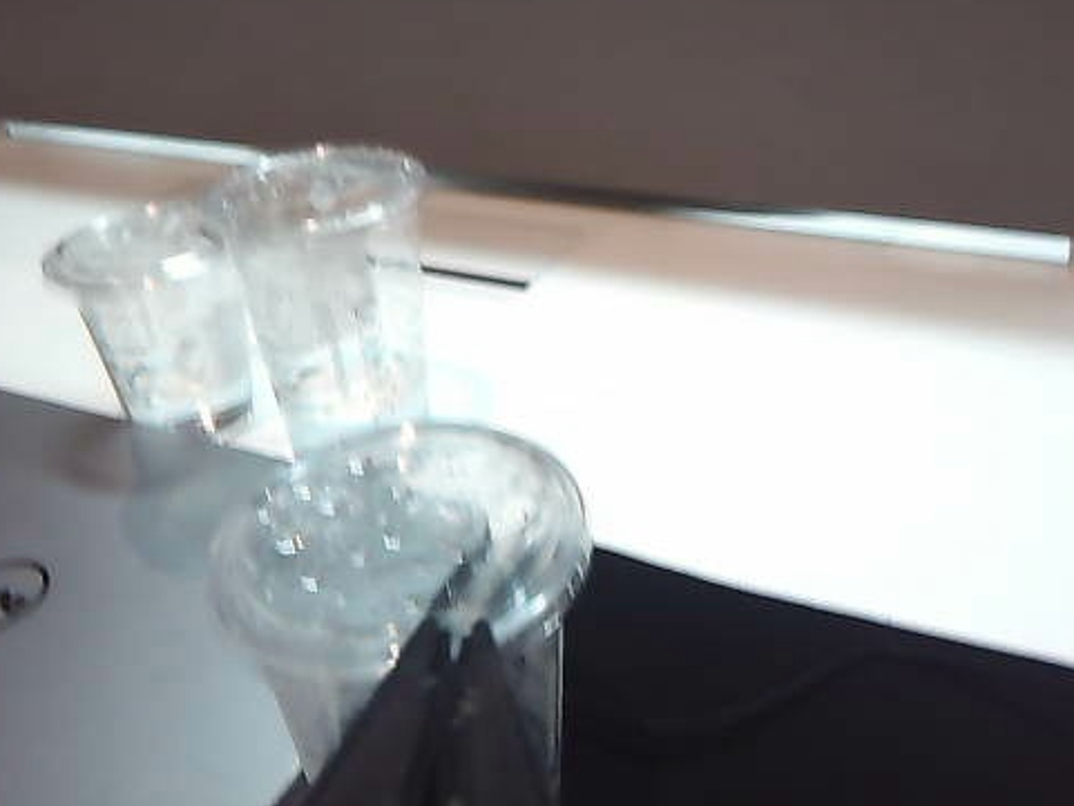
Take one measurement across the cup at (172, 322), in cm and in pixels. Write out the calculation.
Actual span ≈ 12.3 cm
Edge pixels: (109, 214), (234, 428)
Apparent span = √((234 - 109)² + (428 - 214)²) = 248 px
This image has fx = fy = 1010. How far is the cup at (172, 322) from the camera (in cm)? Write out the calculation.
Depth = focal length · actual span / apparent span = 1010 · 12.3 / 248 = 50.1 cm
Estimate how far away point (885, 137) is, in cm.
63.2
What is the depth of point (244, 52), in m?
0.820
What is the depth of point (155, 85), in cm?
88.4
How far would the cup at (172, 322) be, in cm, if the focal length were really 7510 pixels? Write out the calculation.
Depth = focal length · actual span / apparent span = 7510 · 12.3 / 248 = 372.5 cm
